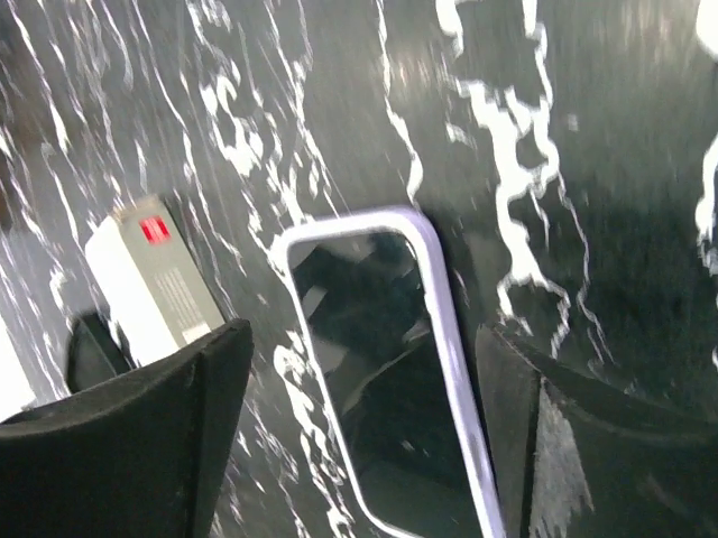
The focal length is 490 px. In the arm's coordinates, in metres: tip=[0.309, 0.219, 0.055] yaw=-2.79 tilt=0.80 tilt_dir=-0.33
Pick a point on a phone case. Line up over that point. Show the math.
Phone case: at (402, 221)
Where the gripper would land: (416, 297)
Offset right in the image: about -0.007 m
Offset up in the image: about 0.026 m
Image right, in the arm's axes = (cos(yaw), sin(yaw)) = (cos(-2.79), sin(-2.79)) = (-0.939, -0.344)
Image up, in the arm's axes = (-sin(yaw), cos(yaw)) = (0.344, -0.939)
Move = offset right * image right + offset up * image up = -0.007 * (-0.939, -0.344) + 0.026 * (0.344, -0.939) = (0.016, -0.022) m
Target = tip + move = (0.309, 0.219) + (0.016, -0.022) = (0.325, 0.197) m
Distance to move = sqrt(0.016^2 + (-0.022)^2) = 0.027 m
Lined up to begin with (within 0.02 m)? 0.027 >= 0.02, so no
